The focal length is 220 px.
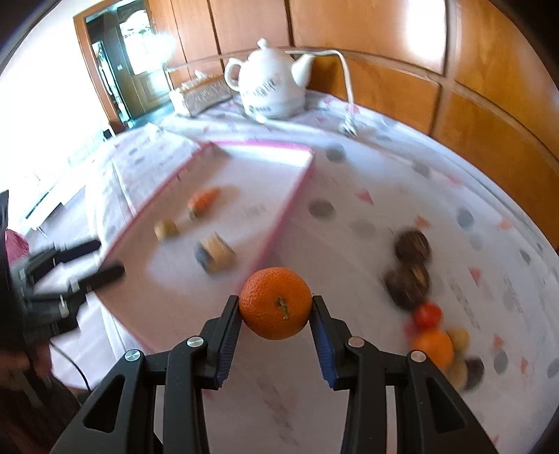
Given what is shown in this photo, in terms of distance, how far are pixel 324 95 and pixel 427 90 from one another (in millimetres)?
253

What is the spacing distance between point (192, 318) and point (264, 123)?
409mm

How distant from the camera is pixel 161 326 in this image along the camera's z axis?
18.4 centimetres

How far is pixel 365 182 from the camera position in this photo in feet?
0.903

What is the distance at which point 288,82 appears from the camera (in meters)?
0.358

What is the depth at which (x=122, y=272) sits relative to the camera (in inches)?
5.88

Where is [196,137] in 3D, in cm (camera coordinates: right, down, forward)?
(-18.1, -24.3, 42.9)

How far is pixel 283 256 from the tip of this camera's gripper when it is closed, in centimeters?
9.5

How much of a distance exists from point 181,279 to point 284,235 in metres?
0.122

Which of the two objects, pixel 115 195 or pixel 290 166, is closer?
pixel 290 166

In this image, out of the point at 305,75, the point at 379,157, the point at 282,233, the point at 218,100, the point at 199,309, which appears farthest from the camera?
the point at 218,100

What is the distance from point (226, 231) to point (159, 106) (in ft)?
15.371

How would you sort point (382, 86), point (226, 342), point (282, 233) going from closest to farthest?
point (226, 342), point (282, 233), point (382, 86)

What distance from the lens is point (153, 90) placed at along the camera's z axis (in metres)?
2.936

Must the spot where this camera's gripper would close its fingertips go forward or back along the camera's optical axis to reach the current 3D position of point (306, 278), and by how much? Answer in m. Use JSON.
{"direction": "forward", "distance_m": 0.076}

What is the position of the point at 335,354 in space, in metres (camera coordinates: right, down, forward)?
(0.022, 0.041, 0.069)

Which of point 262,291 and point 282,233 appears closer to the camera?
point 262,291

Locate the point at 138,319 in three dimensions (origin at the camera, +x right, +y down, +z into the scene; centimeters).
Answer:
(-14.9, 8.3, 19.0)

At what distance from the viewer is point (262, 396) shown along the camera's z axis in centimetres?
14.5

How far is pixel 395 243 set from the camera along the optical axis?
0.206m

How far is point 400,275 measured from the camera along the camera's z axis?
6.86 inches

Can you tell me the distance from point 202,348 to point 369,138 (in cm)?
42.5

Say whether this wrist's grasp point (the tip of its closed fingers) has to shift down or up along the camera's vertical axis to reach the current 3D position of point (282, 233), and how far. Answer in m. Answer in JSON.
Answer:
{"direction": "up", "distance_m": 0.047}

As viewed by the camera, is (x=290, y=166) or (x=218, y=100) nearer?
(x=290, y=166)

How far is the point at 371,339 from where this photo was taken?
0.541 ft

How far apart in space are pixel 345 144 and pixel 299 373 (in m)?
0.308

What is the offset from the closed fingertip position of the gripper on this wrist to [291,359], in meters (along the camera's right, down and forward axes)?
(0.013, 0.062, 0.033)
